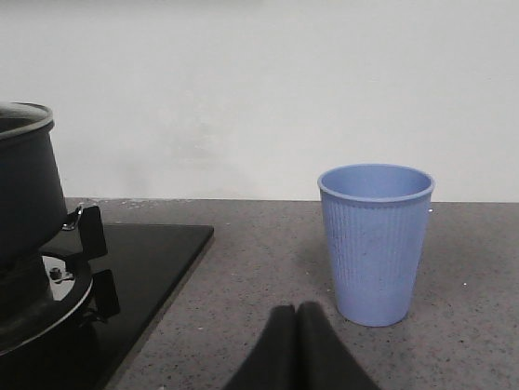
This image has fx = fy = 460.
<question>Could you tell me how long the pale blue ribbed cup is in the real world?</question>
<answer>12.3 cm</answer>
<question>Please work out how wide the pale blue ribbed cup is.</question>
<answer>6.5 cm</answer>
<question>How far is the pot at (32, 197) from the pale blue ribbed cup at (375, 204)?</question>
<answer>23.6 cm</answer>
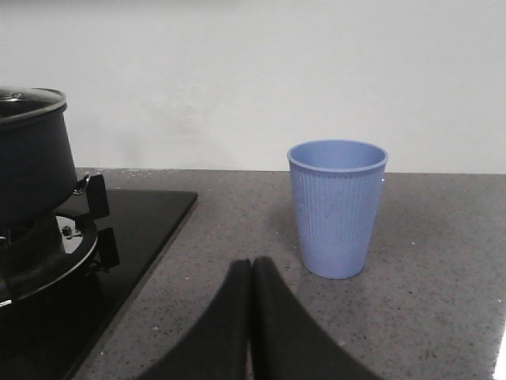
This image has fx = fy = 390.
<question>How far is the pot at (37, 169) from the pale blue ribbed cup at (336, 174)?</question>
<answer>23.7 cm</answer>
